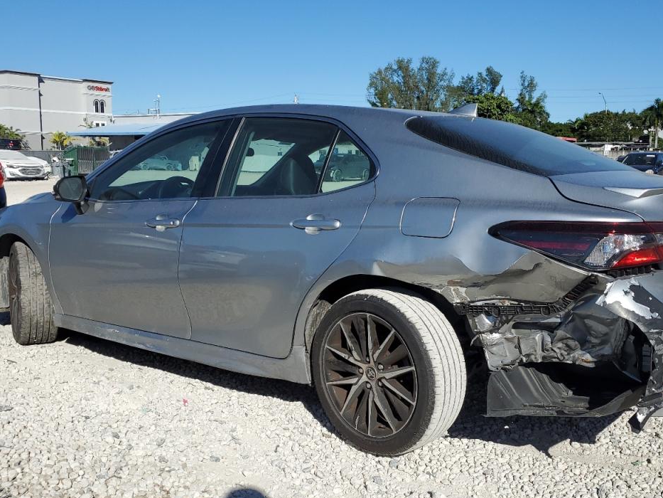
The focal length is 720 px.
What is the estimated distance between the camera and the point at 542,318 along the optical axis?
2.75 m

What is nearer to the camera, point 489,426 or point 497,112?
point 489,426

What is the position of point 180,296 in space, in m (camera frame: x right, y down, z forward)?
(-0.79, 0.25, 3.81)

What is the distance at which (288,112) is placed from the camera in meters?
3.75

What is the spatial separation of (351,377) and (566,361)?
0.98 metres

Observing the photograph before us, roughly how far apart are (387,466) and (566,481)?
0.77 metres

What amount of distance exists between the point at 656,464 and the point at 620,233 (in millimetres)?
1214

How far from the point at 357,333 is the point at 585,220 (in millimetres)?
1107

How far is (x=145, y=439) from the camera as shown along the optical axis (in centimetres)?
344

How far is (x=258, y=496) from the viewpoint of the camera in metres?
2.90

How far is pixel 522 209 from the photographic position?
2.77 m

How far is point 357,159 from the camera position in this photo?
337cm

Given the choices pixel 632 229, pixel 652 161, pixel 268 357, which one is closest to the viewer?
pixel 632 229

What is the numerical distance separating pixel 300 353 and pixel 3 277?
2.88 m

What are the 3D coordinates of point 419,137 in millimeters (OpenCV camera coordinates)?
(397, -500, 3233)

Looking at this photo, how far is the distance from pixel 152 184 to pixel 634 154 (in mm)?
35494

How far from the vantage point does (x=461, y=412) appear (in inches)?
149

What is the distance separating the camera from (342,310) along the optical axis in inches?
126

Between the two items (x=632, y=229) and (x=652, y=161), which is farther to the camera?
(x=652, y=161)

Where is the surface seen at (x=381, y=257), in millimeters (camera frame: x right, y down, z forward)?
(213, 38, 3056)

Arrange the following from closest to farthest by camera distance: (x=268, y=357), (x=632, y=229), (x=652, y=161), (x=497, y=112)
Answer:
(x=632, y=229), (x=268, y=357), (x=652, y=161), (x=497, y=112)

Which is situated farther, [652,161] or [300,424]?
[652,161]

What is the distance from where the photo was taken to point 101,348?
5018mm
